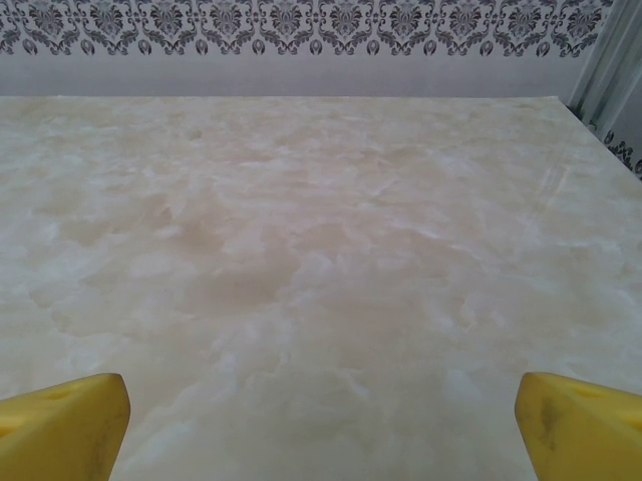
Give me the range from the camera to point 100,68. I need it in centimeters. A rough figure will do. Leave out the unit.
42
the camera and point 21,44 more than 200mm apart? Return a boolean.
True
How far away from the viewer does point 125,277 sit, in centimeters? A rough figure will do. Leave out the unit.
24
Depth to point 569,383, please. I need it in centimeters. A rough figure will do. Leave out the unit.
8
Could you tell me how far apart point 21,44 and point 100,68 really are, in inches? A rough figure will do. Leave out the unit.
3
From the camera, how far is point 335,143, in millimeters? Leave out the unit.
350
